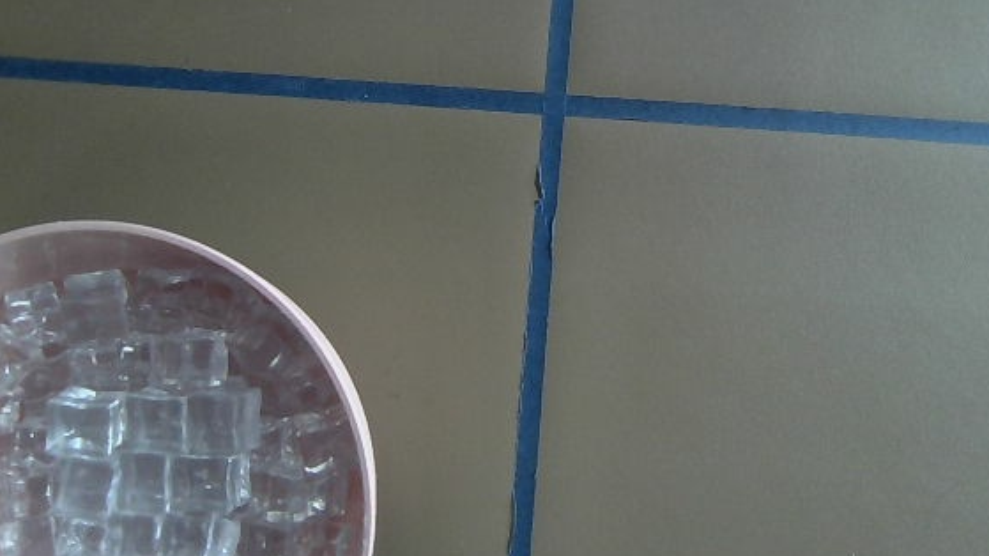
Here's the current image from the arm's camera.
Find the depth of the ice seen at (84, 417). Use cm. Answer in JSON. Answer: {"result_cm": 32.1}
the ice seen at (84, 417) how wide
Use cm. Answer in JSON. Answer: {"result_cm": 2.9}
